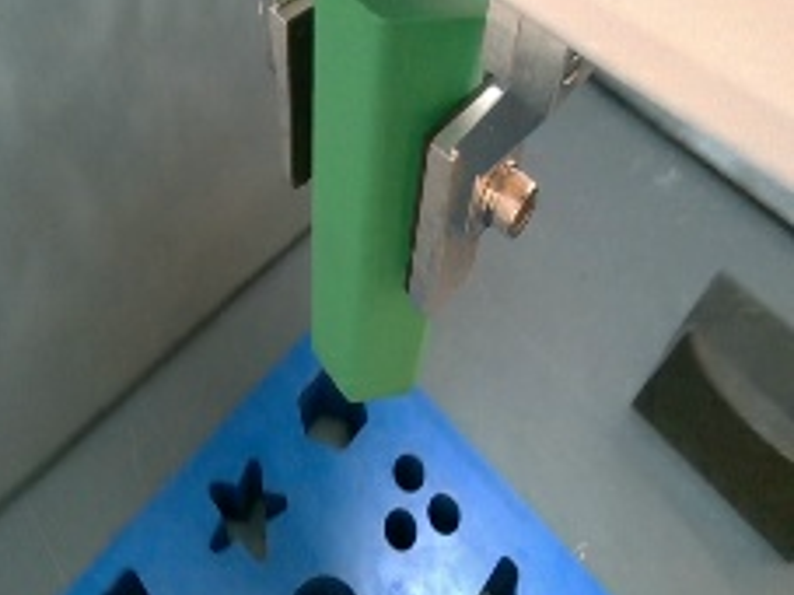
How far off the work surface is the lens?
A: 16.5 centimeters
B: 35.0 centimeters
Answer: B
